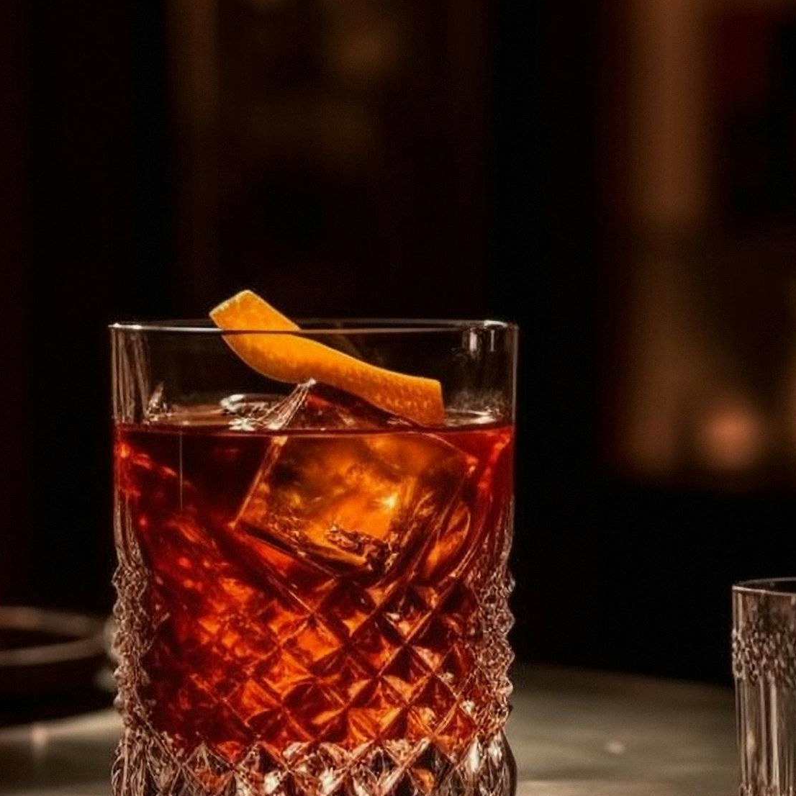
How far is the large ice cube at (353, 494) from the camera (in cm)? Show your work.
Endpoints: (246, 496), (454, 496)
True size ≈ 4.1 cm
Size in the image = 454 − 246 = 208 px
Focal length ≈ 3710 px
Depth = focal length × true size / size in the image = 3710 × 4.1 / 208 = 73.1 cm
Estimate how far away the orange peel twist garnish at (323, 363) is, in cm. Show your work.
Endpoints: (211, 310), (444, 422)
True size ≈ 5.1 cm
Size in the image = √((444 − 211)² + (422 − 310)²) = 259 px
Depth = focal length × true size / size in the image = 3710 × 5.1 / 259 = 73.1 cm
